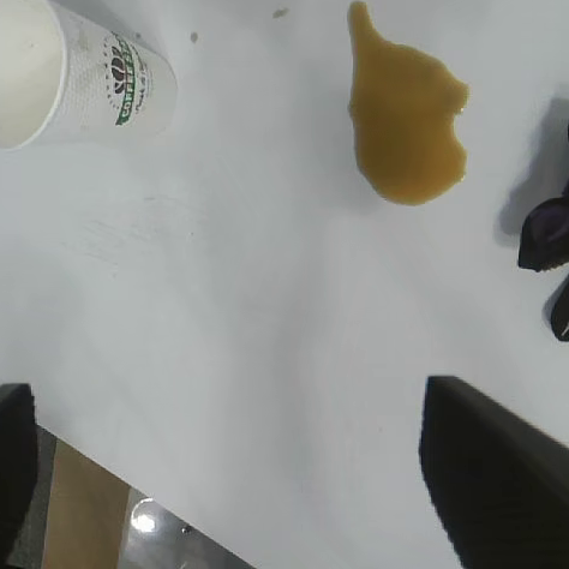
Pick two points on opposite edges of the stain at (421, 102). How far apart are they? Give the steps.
True size: about 5.9 cm
Edge pixels: (349, 103), (465, 102)
Apparent size = sqrt((465 - 349)^2 + (103 - 102)^2) = 116 px
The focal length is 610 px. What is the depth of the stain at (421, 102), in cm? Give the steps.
Depth = focal length * true size / apparent size = 610 * 5.9 / 116 = 31.0 cm
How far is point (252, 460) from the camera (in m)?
0.388
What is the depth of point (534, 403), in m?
0.308
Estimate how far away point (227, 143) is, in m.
0.381
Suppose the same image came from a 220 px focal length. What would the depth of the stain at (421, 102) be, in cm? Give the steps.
Depth = focal length * true size / apparent size = 220 * 5.9 / 116 = 11.2 cm
